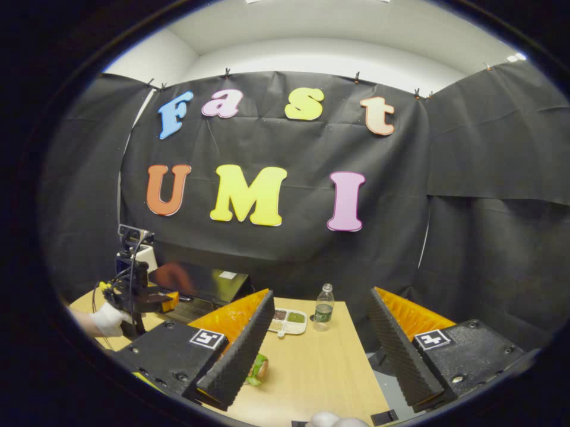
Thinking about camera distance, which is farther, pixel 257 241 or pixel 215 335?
pixel 257 241

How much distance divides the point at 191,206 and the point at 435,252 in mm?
1235

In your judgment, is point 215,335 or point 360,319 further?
point 360,319

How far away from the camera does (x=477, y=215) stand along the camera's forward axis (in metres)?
0.437

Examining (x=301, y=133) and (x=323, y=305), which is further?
(x=301, y=133)

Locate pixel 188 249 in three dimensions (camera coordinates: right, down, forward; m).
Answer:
(-0.523, 0.212, 0.910)

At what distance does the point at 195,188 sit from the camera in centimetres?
89.7

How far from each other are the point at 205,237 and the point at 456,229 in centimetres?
117.0

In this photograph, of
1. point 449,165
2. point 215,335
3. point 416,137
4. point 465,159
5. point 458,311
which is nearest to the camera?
point 215,335

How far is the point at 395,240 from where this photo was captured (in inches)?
32.13

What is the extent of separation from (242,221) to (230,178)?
0.783 feet

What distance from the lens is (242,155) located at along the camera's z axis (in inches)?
34.69

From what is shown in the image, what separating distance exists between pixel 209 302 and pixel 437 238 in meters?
0.967

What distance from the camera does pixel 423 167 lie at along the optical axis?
0.766 metres

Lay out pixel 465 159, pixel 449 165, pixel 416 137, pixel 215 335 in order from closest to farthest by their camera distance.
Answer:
pixel 215 335 → pixel 465 159 → pixel 449 165 → pixel 416 137

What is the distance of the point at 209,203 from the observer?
0.894 meters

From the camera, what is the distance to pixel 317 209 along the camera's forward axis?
2.806 feet

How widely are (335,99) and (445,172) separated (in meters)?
0.712

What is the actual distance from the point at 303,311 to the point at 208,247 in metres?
0.569

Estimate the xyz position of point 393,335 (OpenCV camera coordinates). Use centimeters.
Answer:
(5.5, 7.6, 7.0)

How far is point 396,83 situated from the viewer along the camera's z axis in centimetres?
78.5

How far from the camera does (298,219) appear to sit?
86.8 cm

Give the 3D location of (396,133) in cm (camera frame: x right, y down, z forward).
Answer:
(55.6, -48.0, 78.0)
